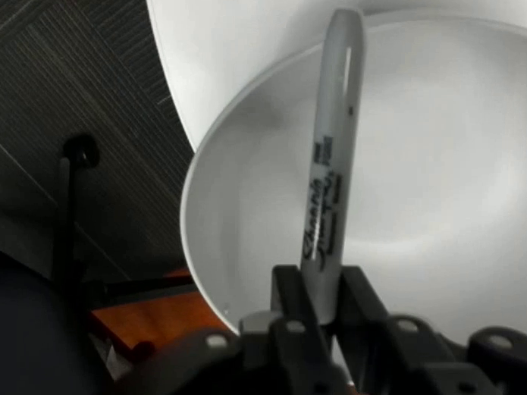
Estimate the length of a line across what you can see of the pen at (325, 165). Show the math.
True size ≈ 1.2 cm
Edges: (311, 164), (350, 169)
Apparent size = √((350 - 311)² + (169 - 164)²) = 39 px
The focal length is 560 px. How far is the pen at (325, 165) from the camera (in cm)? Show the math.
Distance = focal length · true size / apparent size = 560 · 1.2 / 39 = 17.2 cm
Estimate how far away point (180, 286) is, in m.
1.188
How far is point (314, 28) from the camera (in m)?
0.232
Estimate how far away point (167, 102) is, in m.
1.048
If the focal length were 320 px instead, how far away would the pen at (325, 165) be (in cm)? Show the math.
Distance = focal length · true size / apparent size = 320 · 1.2 / 39 = 9.8 cm
